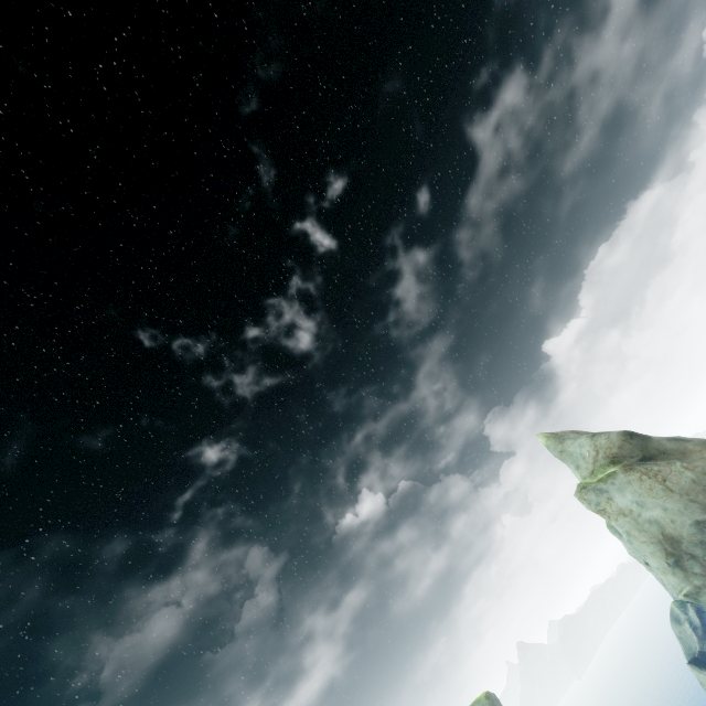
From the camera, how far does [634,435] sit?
3553 cm

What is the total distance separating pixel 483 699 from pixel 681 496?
3954 centimetres

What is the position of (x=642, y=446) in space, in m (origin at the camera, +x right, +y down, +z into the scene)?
(28.69, 9.23, 34.97)

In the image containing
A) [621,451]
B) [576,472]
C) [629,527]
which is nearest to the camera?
[629,527]

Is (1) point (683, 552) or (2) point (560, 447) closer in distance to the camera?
(1) point (683, 552)

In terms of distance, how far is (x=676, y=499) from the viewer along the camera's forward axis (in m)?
30.5

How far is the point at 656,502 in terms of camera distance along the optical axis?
3128cm

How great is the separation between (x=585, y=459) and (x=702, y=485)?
917cm

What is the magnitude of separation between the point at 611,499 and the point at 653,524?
11.5ft

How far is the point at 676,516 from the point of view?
30.1 metres

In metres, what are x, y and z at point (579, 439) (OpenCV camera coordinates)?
(25.15, 9.61, 39.16)

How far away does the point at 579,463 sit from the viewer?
38.2 m

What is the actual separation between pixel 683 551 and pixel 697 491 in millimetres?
5080

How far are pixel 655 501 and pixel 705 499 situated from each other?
330 cm

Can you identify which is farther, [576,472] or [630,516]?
[576,472]

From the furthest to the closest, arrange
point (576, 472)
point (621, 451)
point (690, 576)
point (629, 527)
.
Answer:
1. point (576, 472)
2. point (621, 451)
3. point (629, 527)
4. point (690, 576)

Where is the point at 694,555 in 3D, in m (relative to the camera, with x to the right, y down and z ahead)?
(28.02, 16.61, 28.97)

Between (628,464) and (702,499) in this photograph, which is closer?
(702,499)

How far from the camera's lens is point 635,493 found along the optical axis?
1286 inches

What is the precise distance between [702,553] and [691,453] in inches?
327

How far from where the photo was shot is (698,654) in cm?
3853

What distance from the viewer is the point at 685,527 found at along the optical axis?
29516mm

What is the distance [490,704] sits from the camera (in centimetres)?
4656
